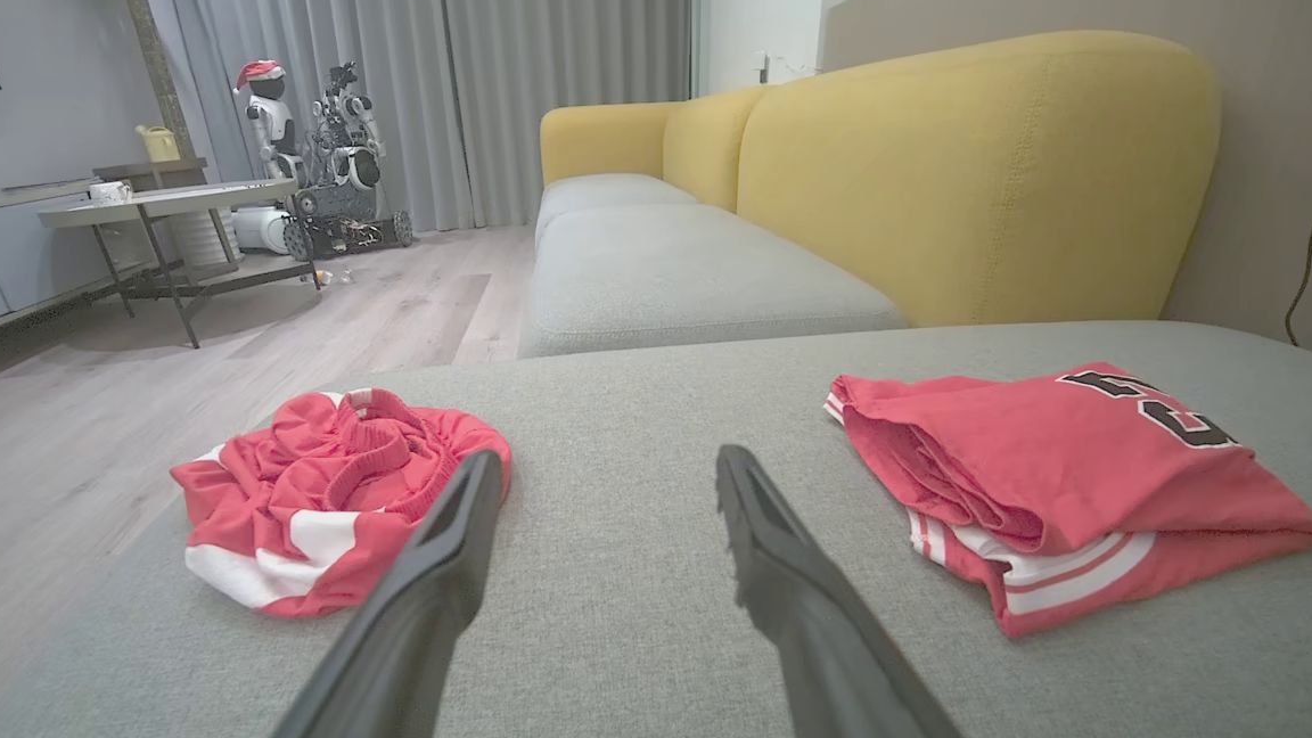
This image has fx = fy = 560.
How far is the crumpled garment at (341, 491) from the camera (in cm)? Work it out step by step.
True span ≈ 19.3 cm
Endpoints: (196, 576), (473, 415)
Span in pixels = sqrt((473 - 196)^2 + (576 - 415)^2) = 320 px
Distance from the camera = focal length * true span / span in pixels = 560 * 19.3 / 320 = 33.8 cm
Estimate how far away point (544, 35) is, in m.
3.293
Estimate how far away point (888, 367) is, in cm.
47.6
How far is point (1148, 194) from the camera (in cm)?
66.0
